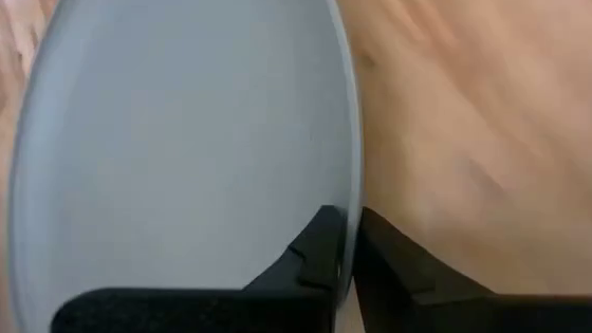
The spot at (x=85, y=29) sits 210 millimeters from the camera.
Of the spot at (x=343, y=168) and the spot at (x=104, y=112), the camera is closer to the spot at (x=343, y=168).
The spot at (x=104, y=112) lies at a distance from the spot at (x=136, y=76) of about 34 millimeters.
